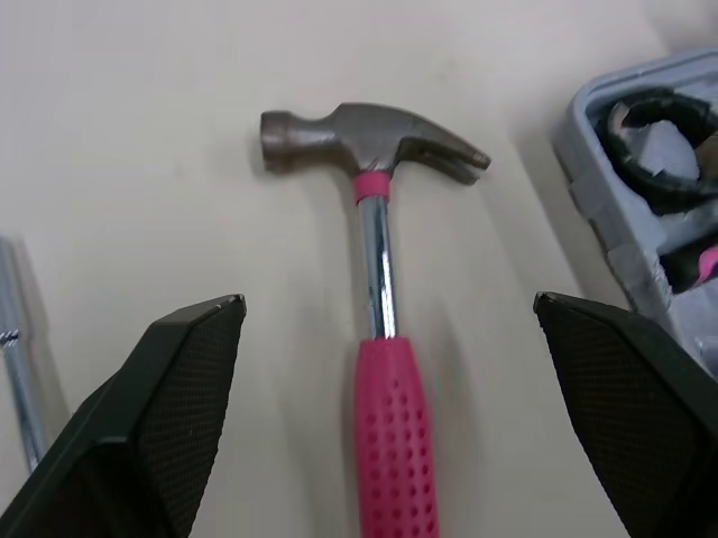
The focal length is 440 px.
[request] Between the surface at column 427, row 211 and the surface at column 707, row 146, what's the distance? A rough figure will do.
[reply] 9cm
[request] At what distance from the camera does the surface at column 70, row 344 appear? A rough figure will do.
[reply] 14cm
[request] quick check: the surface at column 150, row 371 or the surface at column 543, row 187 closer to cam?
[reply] the surface at column 150, row 371
